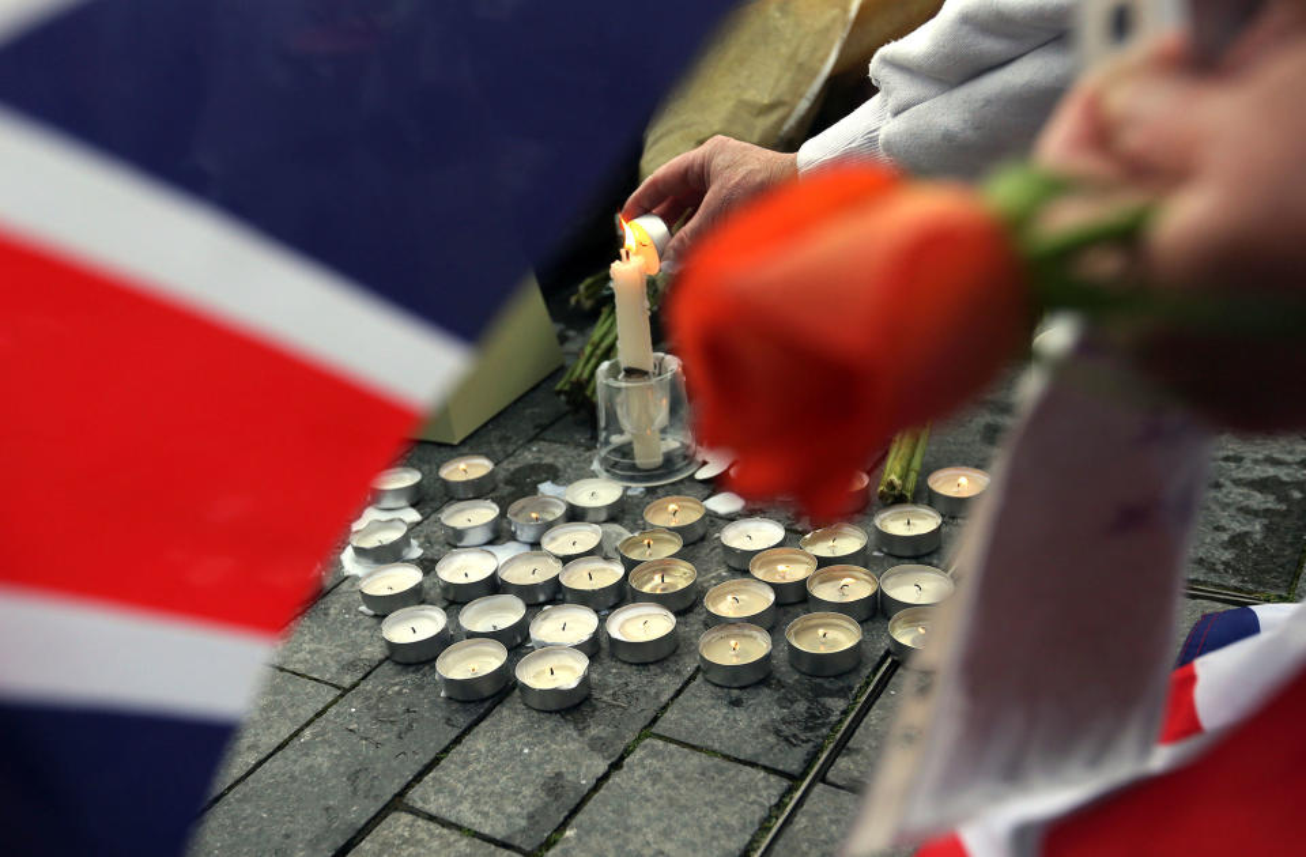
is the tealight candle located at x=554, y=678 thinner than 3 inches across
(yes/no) Yes.
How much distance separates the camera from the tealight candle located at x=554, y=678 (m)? 0.896 metres or so.
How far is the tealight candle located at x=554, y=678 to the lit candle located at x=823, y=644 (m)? Straight line: 0.134 metres.
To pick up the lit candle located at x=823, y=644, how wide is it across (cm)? That'd be about 3.7 centimetres.
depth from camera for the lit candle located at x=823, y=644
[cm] 90.7 centimetres or so.
